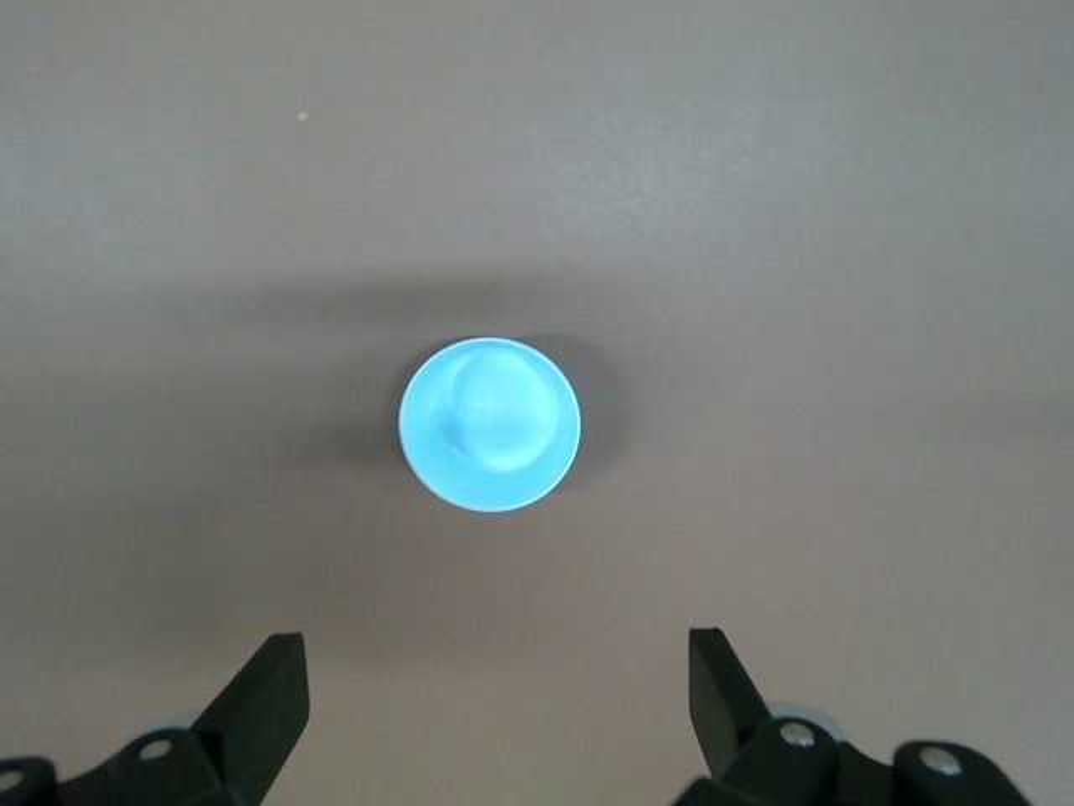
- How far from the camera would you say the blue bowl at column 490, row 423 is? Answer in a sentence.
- Measured from the camera, the blue bowl at column 490, row 423 is 475 mm away.
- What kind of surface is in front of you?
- A plain, smooth greyish surface.
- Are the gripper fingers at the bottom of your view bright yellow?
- No, the gripper fingers are black.
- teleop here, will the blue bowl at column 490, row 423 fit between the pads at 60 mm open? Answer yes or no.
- no
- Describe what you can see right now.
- A round, light blue, cup- or bowl-like object sits alone on a plain greyish surface, with two black gripper fingers at the bottom of the view.
